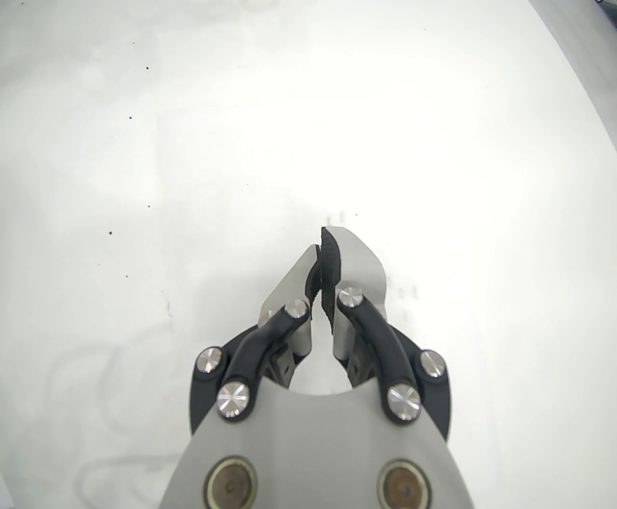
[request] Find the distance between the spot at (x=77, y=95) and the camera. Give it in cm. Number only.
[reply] 16.3
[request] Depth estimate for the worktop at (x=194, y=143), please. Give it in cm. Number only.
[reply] 16.3
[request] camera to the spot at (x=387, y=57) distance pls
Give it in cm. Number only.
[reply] 19.0
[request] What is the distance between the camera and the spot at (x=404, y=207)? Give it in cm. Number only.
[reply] 16.4
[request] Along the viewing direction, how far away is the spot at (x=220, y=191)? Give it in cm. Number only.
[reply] 15.8
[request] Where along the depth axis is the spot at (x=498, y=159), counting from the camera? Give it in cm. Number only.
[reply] 18.1
